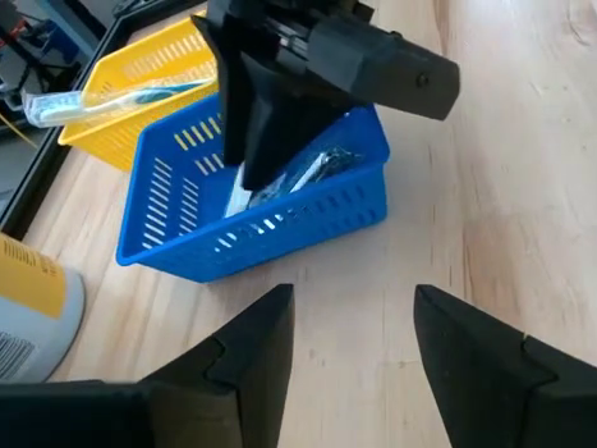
Input: Please estimate the fingertips' distance from the wrapped toothbrush @ 116,99. In inches, please. Round it. Tell me briefly.
Output: Straight-line range from the fingertips to the wrapped toothbrush @ 116,99: 12in.
